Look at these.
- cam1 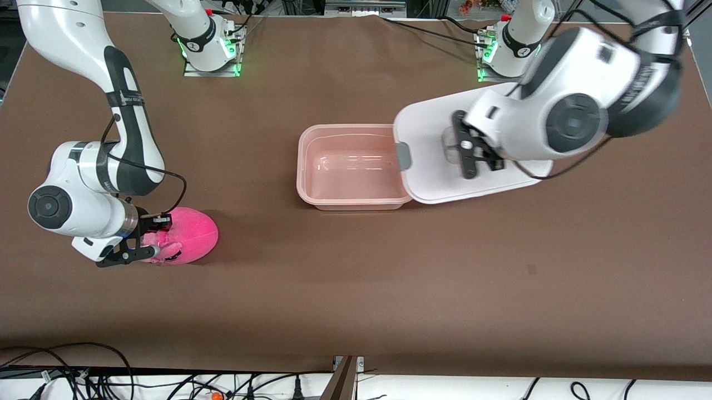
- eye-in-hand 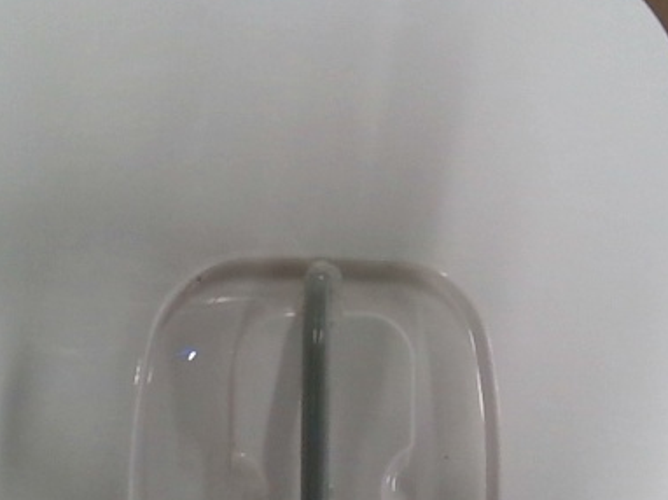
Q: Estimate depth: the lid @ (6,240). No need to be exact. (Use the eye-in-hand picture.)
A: about 18 centimeters
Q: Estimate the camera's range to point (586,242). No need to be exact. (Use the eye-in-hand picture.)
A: about 21 centimeters
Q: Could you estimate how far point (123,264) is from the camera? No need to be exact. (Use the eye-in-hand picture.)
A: about 19 centimeters
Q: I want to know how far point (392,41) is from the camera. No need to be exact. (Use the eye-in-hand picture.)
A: about 20 centimeters
